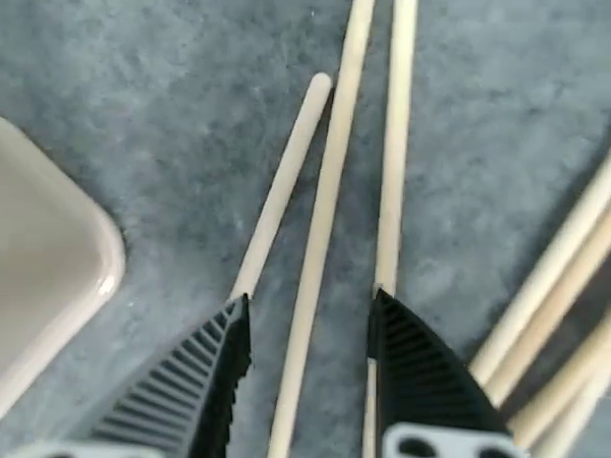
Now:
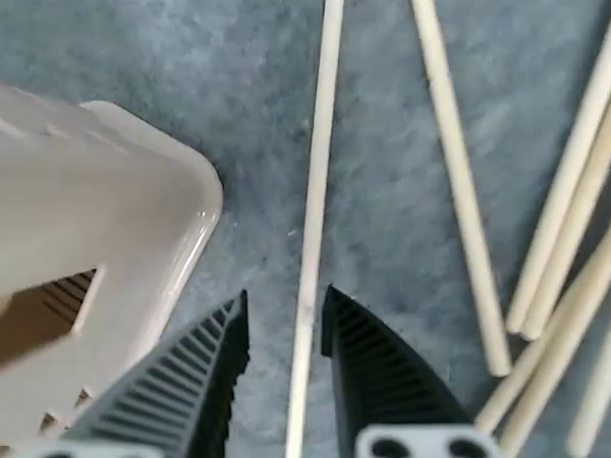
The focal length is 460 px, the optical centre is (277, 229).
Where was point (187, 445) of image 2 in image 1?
on the gripper
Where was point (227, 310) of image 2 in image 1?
on the gripper
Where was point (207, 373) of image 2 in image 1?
on the gripper
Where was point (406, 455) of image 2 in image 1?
on the gripper
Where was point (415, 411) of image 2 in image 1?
on the gripper
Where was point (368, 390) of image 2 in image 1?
on the gripper
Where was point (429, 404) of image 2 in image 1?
on the gripper
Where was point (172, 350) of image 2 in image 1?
on the gripper
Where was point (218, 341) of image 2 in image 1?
on the gripper
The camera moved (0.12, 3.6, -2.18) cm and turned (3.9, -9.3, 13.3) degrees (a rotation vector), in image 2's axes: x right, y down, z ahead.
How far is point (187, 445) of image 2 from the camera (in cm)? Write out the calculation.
Same point in image 1: it moves with the camera, so can't triangulate
Depth by eye ≈ 7.7 cm
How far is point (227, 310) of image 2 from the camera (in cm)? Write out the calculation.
Same point in image 1: it moves with the camera, so can't triangulate
Depth by eye ≈ 12.0 cm
